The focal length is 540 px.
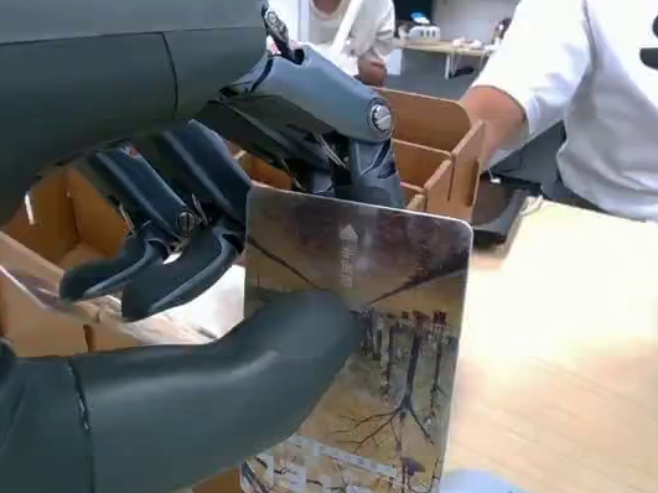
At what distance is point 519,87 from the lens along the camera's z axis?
664 millimetres

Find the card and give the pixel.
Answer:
[359, 363]

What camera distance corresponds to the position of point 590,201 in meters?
0.76

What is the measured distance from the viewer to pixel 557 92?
0.68m

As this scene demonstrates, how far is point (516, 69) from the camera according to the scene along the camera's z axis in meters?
0.68
